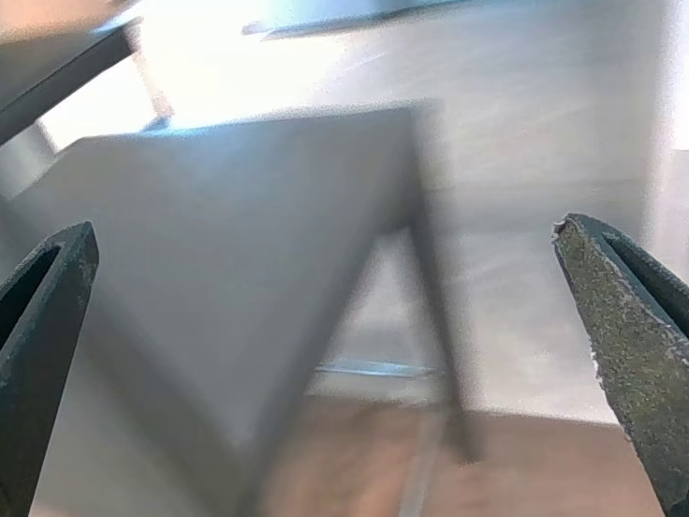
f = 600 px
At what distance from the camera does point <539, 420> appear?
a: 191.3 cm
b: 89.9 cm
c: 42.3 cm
b
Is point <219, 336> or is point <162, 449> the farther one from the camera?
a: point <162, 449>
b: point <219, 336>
b
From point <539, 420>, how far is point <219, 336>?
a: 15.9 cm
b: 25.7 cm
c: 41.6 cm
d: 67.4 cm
d
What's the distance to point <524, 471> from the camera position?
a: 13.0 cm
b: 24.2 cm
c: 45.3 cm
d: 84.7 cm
d
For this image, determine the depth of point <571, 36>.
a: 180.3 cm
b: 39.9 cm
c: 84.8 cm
a
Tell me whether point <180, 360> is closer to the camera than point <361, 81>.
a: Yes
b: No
a
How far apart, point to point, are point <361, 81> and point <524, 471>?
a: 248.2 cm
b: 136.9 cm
b
